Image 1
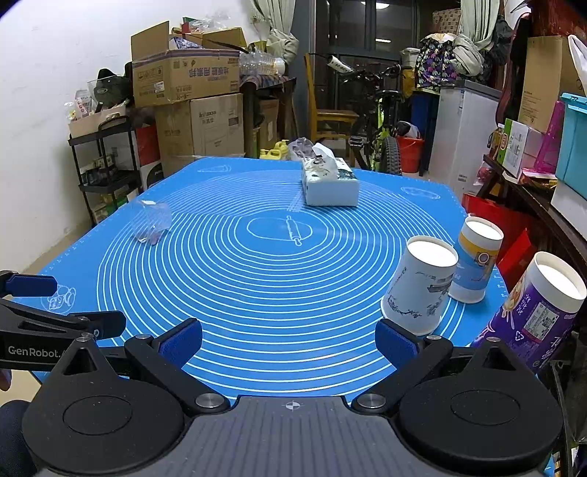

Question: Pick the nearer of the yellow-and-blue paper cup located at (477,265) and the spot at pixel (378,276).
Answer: yellow-and-blue paper cup located at (477,265)

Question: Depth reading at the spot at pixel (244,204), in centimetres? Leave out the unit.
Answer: 46.4

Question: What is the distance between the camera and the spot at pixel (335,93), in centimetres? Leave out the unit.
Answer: 264.0

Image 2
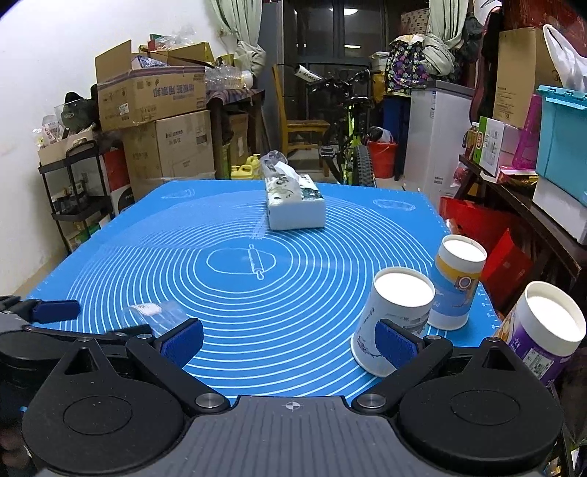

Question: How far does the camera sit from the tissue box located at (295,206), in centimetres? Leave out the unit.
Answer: 41.2

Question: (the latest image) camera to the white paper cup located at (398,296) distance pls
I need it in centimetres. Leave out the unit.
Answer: 18.9

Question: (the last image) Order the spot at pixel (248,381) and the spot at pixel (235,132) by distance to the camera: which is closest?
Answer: spot at pixel (248,381)

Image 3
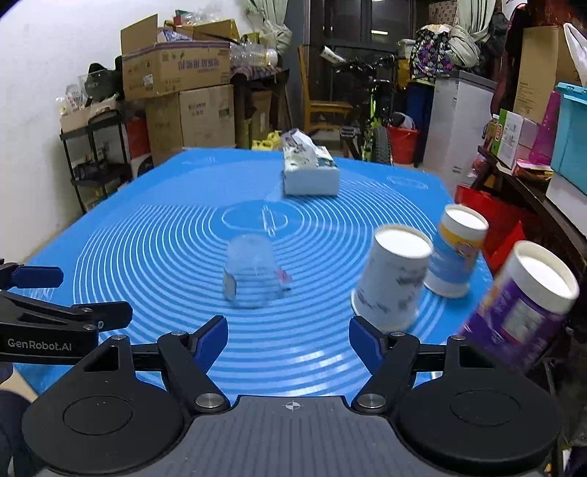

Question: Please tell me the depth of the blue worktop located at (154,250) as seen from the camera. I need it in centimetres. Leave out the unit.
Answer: 32.6

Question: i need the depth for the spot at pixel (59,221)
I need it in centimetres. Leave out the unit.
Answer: 104.1

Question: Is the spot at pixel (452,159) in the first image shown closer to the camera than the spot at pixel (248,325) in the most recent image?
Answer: No

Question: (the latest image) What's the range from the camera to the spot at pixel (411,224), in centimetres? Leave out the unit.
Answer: 38.4

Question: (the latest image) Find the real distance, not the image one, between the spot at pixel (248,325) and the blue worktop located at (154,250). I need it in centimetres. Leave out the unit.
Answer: 17.8

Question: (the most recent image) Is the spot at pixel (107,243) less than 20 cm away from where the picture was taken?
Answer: No

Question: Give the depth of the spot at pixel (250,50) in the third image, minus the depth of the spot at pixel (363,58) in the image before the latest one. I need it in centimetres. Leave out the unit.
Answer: -119.0

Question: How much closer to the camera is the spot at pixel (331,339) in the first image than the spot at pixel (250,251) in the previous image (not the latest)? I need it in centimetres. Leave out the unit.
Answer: 14.5

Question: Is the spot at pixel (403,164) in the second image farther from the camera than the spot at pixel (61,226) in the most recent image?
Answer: Yes

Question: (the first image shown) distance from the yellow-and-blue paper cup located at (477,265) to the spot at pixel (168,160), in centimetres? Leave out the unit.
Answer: 125.6

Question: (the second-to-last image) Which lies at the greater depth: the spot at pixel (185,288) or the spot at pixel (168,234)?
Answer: spot at pixel (168,234)

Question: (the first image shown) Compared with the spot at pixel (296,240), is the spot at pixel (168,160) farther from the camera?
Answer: Yes

